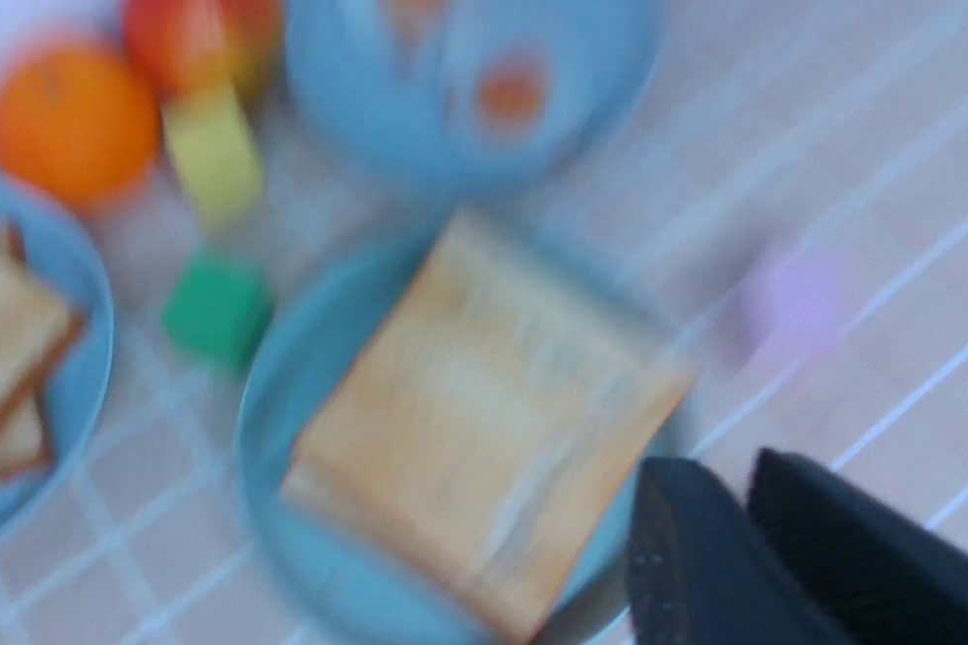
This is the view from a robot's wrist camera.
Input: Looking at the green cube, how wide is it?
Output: approx. 4.2cm
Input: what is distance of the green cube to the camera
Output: approx. 35.7cm
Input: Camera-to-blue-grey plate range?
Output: approx. 39.7cm
